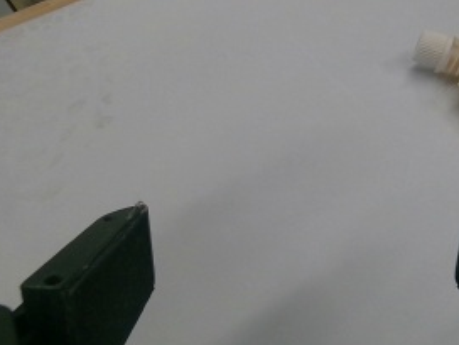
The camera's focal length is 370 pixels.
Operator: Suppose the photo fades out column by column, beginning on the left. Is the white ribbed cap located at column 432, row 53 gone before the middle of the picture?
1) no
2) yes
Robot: 1
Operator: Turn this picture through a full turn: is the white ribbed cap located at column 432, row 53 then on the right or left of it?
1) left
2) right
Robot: 2
